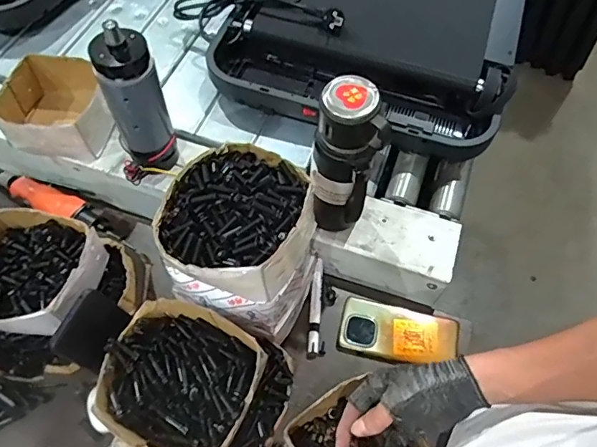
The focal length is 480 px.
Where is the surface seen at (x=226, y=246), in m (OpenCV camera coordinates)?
(-0.071, 0.023, 0.479)

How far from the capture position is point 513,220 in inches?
66.88

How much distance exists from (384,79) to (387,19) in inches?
25.02

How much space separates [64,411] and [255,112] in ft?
1.71

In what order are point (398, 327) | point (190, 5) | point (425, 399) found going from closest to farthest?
point (425, 399) → point (398, 327) → point (190, 5)

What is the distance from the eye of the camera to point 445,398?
466 mm

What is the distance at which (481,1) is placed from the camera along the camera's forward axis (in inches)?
45.13

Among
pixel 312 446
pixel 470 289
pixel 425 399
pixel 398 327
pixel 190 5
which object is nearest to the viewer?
pixel 425 399

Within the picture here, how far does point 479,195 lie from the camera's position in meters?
1.73

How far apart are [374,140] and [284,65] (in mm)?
367

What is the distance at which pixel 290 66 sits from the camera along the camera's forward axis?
0.83 m

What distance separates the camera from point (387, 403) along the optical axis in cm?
47.3

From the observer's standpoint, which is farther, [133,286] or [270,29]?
[270,29]

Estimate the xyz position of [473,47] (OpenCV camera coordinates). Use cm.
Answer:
(47.2, -47.5, 129.1)

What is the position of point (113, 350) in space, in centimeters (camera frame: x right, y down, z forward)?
(-20.0, 13.8, 52.3)

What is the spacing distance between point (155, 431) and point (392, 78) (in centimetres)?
62.2

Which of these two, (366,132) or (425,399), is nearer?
(425,399)

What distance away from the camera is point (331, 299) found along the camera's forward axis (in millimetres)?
707

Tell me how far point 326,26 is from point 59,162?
0.48 metres

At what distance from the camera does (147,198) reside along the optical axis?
769mm

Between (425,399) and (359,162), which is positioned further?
(359,162)

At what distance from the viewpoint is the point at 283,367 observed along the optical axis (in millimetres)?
593

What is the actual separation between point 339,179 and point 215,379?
0.882 feet
